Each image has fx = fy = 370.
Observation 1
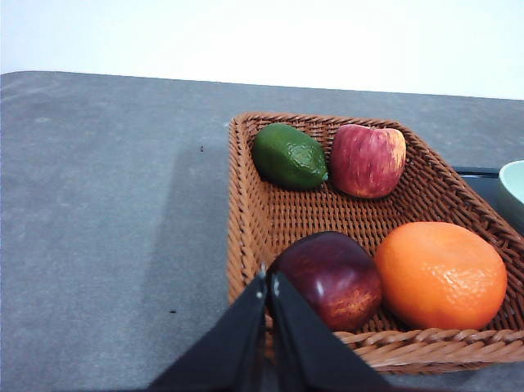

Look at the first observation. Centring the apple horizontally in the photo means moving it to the left.
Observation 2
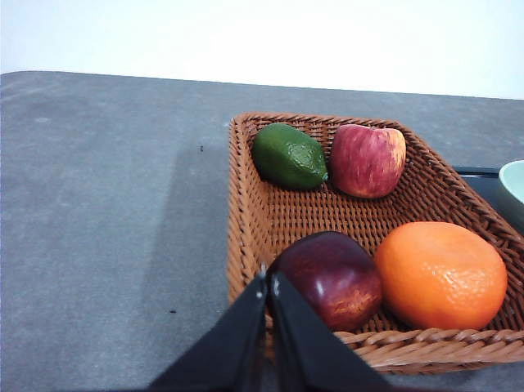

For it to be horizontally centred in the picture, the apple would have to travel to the left.
